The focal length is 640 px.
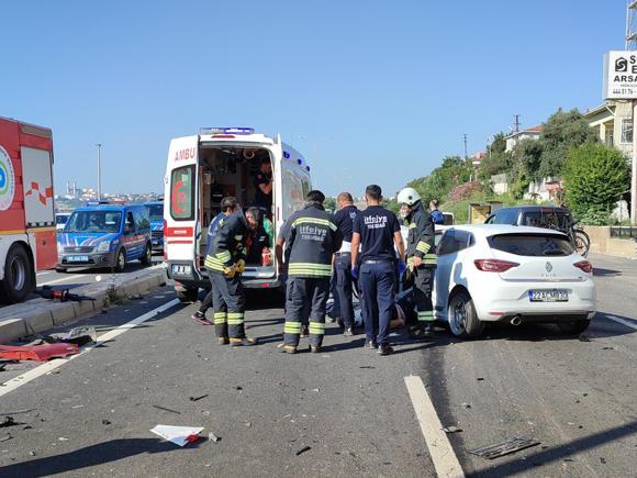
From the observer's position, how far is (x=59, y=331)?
8888mm

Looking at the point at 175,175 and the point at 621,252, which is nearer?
the point at 175,175

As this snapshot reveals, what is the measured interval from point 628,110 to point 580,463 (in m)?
48.7

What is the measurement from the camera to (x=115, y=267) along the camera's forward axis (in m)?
18.4

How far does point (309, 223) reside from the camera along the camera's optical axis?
738 cm

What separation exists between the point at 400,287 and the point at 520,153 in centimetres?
5045

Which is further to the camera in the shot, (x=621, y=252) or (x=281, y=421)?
(x=621, y=252)

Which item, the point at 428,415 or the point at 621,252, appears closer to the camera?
the point at 428,415

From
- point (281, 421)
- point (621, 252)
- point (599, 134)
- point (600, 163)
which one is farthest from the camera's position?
point (599, 134)

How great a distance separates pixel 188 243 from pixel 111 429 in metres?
5.75

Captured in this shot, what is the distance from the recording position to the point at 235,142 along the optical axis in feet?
33.9

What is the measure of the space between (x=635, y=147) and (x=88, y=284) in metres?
27.1

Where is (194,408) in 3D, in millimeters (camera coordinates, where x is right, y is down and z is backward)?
(-1005, 1375, -5129)

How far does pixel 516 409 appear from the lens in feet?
16.9

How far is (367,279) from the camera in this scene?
727 cm

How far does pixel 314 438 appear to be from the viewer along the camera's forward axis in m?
4.45

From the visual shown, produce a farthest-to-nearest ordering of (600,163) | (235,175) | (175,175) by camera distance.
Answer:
(600,163) > (235,175) > (175,175)

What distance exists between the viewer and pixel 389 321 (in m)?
7.19

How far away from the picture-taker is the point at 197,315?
9345mm

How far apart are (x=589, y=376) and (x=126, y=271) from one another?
14.9 meters

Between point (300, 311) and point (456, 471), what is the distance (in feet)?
11.6

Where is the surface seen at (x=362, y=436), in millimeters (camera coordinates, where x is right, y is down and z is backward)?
(311, 1392, -4494)

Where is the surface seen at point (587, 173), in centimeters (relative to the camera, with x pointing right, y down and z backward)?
(1403, -345, -3392)
